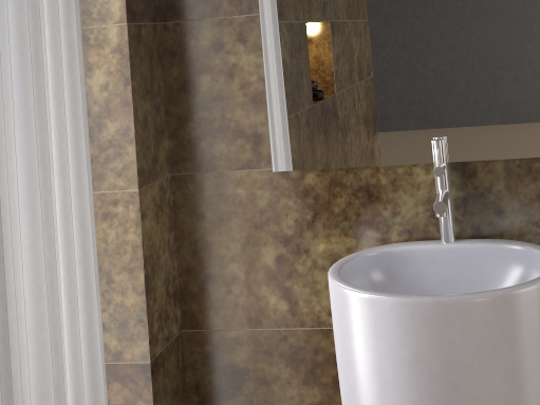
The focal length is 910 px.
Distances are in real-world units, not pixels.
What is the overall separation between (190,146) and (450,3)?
0.69m

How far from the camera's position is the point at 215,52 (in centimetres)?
214

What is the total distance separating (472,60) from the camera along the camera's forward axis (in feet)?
6.56

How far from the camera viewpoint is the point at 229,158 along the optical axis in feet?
7.15

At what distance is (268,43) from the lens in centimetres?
210

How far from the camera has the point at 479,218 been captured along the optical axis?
2071 millimetres

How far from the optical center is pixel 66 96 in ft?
5.32

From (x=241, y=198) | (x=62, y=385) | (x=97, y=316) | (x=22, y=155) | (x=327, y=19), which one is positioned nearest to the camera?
(x=22, y=155)

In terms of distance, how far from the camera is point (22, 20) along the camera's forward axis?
1.44 m

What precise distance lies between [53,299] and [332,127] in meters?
0.79

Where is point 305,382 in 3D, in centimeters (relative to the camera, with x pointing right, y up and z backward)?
(8, -39, -223)

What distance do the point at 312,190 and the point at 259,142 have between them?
163mm

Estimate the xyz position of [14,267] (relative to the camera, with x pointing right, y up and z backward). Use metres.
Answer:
(-0.39, -0.09, -1.47)

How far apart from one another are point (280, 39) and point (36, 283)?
846 millimetres

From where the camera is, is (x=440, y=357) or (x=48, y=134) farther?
(x=440, y=357)

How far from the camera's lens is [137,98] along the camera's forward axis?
2.03m

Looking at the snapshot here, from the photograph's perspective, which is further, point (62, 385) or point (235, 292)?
point (235, 292)

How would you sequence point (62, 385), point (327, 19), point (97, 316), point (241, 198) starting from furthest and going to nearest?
point (241, 198), point (327, 19), point (97, 316), point (62, 385)

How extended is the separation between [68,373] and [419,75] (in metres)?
0.94

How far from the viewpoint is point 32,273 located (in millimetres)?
1509

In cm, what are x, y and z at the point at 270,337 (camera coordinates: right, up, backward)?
(0, -29, -223)

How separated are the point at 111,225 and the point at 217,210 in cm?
27

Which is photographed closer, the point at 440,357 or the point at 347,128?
the point at 440,357
